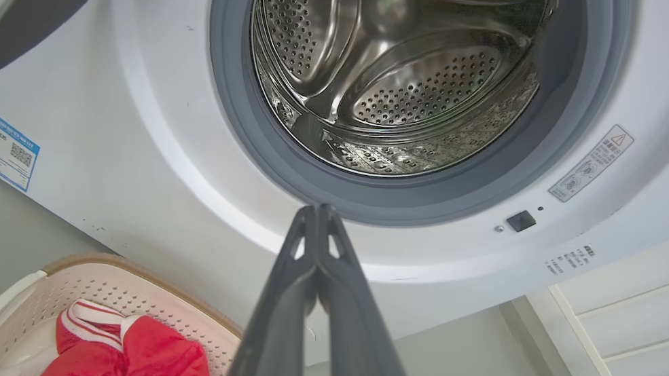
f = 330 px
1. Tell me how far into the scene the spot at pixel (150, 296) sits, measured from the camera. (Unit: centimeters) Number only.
40.1
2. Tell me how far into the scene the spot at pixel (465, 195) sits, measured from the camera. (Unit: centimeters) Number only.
36.2
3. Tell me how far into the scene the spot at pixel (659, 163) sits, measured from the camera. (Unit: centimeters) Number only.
29.5
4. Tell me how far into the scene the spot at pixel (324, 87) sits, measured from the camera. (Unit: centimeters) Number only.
72.7
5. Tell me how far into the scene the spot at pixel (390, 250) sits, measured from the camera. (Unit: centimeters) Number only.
42.3
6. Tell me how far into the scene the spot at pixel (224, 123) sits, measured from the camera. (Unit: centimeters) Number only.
35.0
